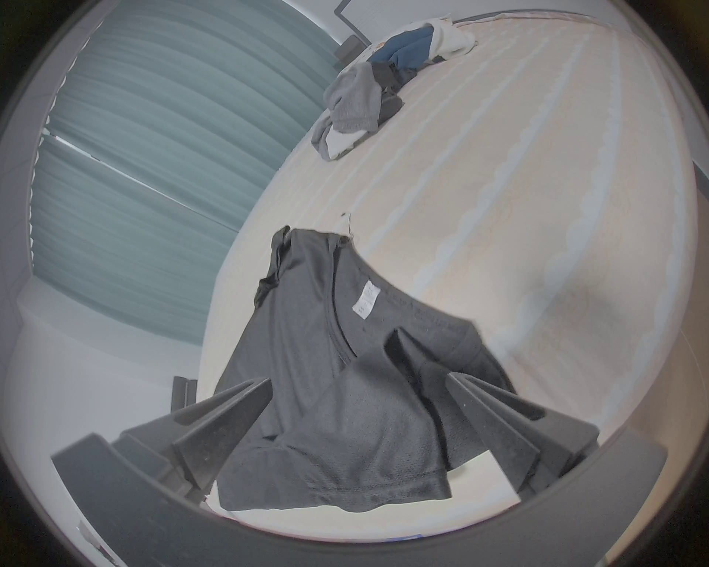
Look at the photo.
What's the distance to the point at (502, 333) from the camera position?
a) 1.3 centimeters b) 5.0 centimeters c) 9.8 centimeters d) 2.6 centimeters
c
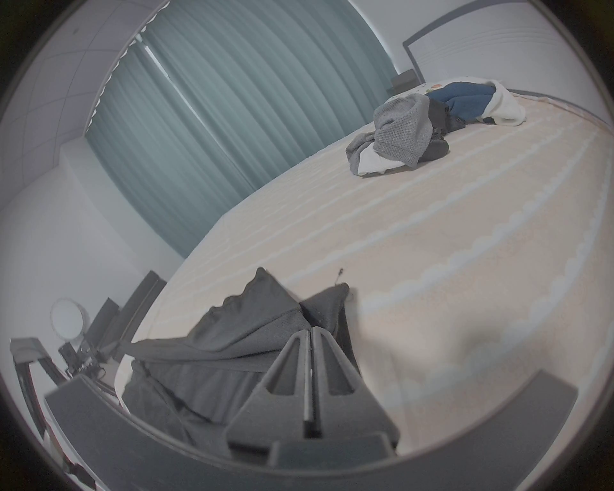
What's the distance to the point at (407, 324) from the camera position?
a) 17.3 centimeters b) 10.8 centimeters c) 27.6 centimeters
b
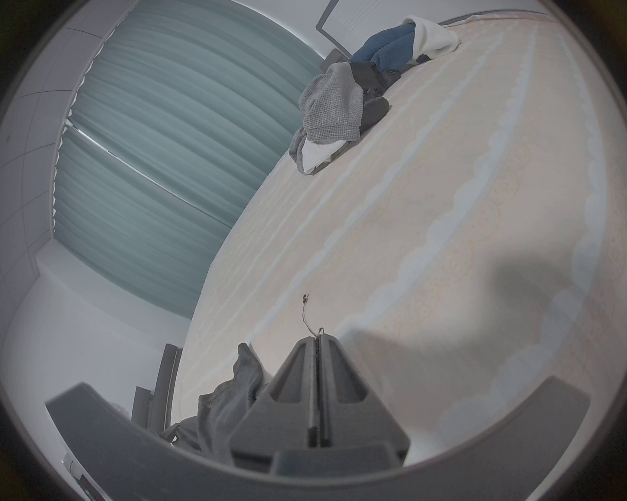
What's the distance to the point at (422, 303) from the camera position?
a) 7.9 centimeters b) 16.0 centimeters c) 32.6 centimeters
a
